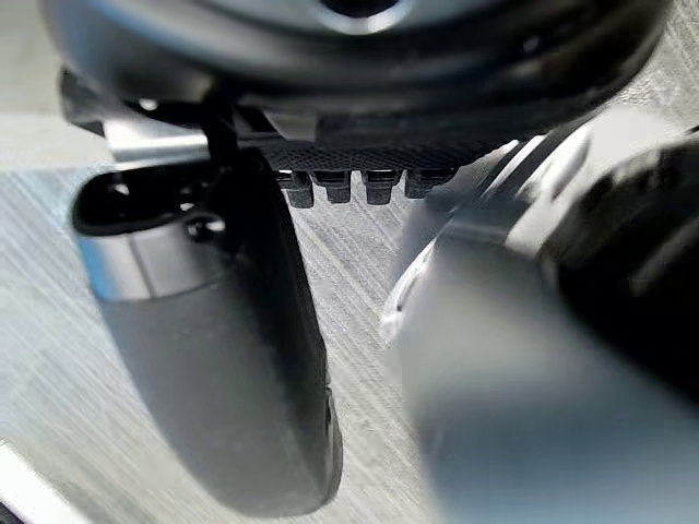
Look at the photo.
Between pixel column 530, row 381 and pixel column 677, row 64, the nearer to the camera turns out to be pixel column 530, row 381.
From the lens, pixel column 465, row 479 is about 13.3 cm away.
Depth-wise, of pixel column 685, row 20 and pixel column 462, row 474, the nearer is pixel column 462, row 474.
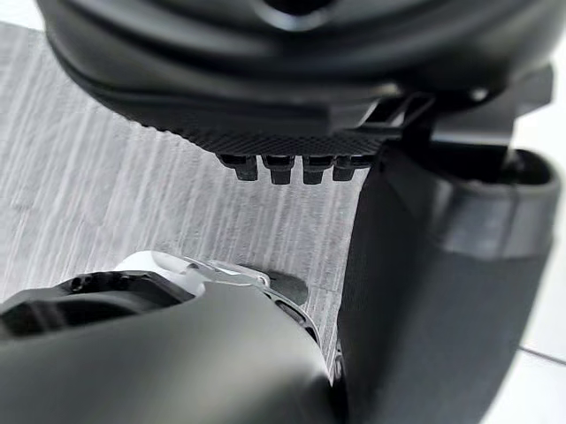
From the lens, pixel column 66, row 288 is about 20.0 cm away.
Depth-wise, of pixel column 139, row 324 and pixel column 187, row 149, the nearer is pixel column 139, row 324.
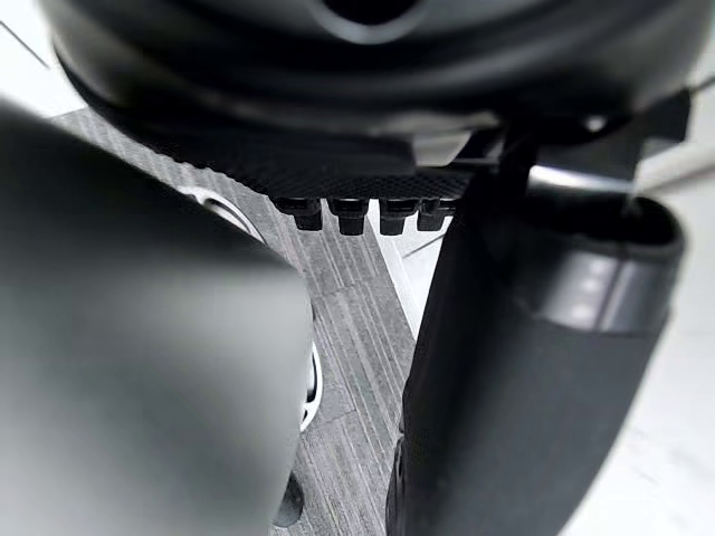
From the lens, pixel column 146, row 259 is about 6.8 cm away.
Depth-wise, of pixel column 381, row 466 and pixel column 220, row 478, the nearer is pixel column 220, row 478.
